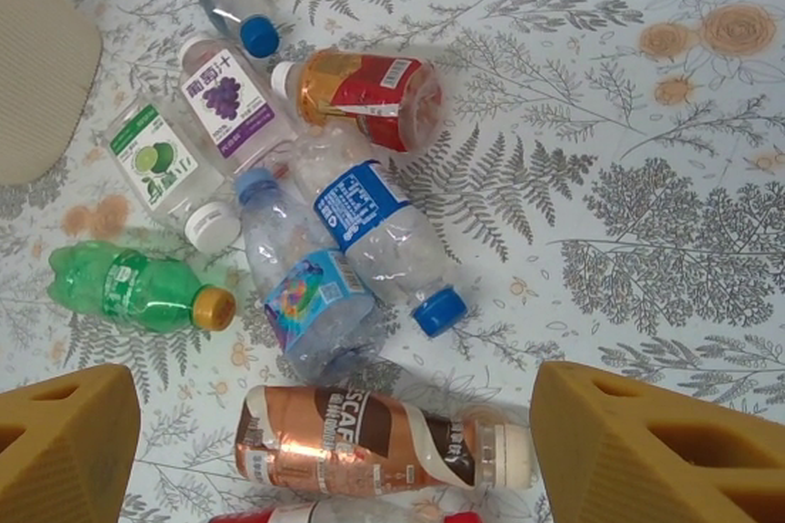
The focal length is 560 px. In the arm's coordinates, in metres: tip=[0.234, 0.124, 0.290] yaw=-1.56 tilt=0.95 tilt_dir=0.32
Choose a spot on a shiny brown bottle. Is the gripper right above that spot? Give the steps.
Shiny brown bottle: pixel (359, 442)
Where the gripper would land: (516, 422)
Gap right in the picture ≈ -0.081 m
Gap up in the picture ≈ -0.009 m
Picture right, in the arm's axes = (cos(yaw), sin(yaw)) = (cos(-1.56), sin(-1.56)) = (0.011, -1.000)
Picture up, in the arm's axes = (-sin(yaw), cos(yaw)) = (1.000, 0.011)
Move = gap right × picture right + gap up × picture up = -0.081 × (0.011, -1.000) + (-0.009) × (1.000, 0.011) = (-0.010, 0.081) m
New position = tip + move = (0.234, 0.124) + (-0.010, 0.081) = (0.224, 0.205) m
Distance to move = √((-0.010)² + 0.081²) = 0.082 m
Lined up (within 0.02 m)? 0.082 ≥ 0.02, so no
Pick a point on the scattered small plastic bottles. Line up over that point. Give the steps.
Scattered small plastic bottles: pixel (302, 303)
Where the gripper would land: (516, 422)
Gap right in the picture ≈ -0.114 m
Gap up in the picture ≈ 0.070 m
Picture right, in the arm's axes = (cos(yaw), sin(yaw)) = (cos(-1.56), sin(-1.56)) = (0.011, -1.000)
Picture up, in the arm's axes = (-sin(yaw), cos(yaw)) = (1.000, 0.011)
Move = gap right × picture right + gap up × picture up = -0.114 × (0.011, -1.000) + 0.070 × (1.000, 0.011) = (0.069, 0.115) m
New position = tip + move = (0.234, 0.124) + (0.069, 0.115) = (0.303, 0.239) m
Distance to move = √(0.069² + 0.115²) = 0.134 m
Lined up before the move (within 0.02 m)? 0.134 ≥ 0.02, so no
